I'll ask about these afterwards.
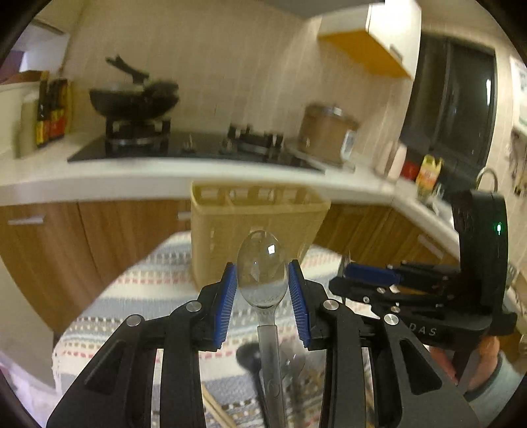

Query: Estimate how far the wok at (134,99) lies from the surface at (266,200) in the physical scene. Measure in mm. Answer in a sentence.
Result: The distance from the surface at (266,200) to the wok at (134,99) is 416 mm.
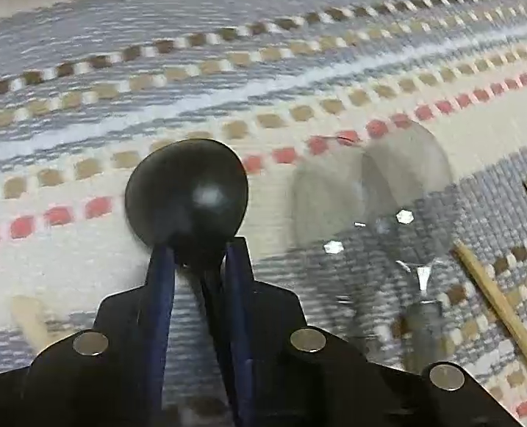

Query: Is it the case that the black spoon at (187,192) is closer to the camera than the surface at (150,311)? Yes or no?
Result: no
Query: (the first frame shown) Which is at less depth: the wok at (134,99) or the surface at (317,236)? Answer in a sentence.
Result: Of the wok at (134,99) and the surface at (317,236), the one in front from the camera's view is the wok at (134,99).
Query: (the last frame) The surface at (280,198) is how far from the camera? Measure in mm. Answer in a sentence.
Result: The estimated depth of the surface at (280,198) from the camera is 151 mm.
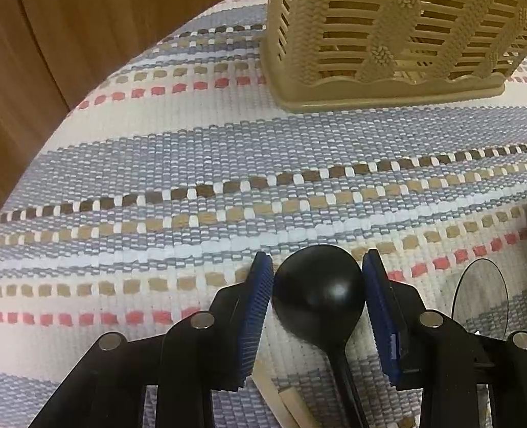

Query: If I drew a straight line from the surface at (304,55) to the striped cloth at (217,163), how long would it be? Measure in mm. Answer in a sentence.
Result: The striped cloth at (217,163) lies at a distance from the surface at (304,55) of about 67 mm.
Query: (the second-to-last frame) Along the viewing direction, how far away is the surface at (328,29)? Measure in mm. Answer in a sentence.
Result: The range from the camera to the surface at (328,29) is 181 mm.
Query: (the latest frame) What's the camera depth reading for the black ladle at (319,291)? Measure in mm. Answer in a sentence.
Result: Along the camera's viewing axis, the black ladle at (319,291) is 110 mm out.
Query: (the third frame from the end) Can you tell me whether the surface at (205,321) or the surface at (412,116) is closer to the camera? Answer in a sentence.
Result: Comparing how far the surface at (205,321) and the surface at (412,116) are from the camera, the nearer is the surface at (205,321).
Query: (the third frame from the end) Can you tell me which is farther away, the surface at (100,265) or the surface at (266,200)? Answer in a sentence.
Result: In terms of distance to the camera, between the surface at (100,265) and the surface at (266,200) the larger belongs to the surface at (100,265).
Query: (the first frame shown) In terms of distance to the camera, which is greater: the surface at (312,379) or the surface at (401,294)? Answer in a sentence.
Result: Of the surface at (312,379) and the surface at (401,294), the more distant from the viewpoint is the surface at (312,379).
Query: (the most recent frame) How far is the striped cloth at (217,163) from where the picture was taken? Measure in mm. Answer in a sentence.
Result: Measured from the camera, the striped cloth at (217,163) is 155 mm away.
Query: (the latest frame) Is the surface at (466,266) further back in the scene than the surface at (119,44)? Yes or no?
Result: no
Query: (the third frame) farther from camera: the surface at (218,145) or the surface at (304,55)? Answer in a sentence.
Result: Of the surface at (218,145) and the surface at (304,55), the one with the larger depth is the surface at (218,145).
